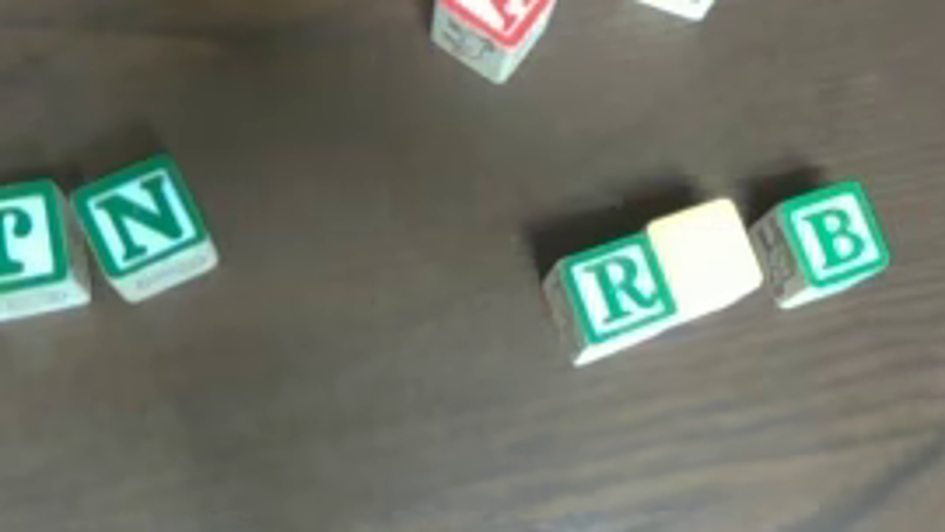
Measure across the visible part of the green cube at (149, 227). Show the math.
Physical span ≈ 3.0 cm
Edge pixels: (96, 251), (199, 207)
Span in pixels = √((199 - 96)² + (251 - 207)²) = 112 px
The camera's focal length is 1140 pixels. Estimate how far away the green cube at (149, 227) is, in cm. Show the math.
Depth = focal length · physical span / span in pixels = 1140 · 3.0 / 112 = 30.5 cm
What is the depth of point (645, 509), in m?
0.36
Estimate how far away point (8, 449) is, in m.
0.32
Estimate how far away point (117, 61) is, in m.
0.36
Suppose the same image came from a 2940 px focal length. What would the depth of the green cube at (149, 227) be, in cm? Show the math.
Depth = focal length · physical span / span in pixels = 2940 · 3.0 / 112 = 78.8 cm
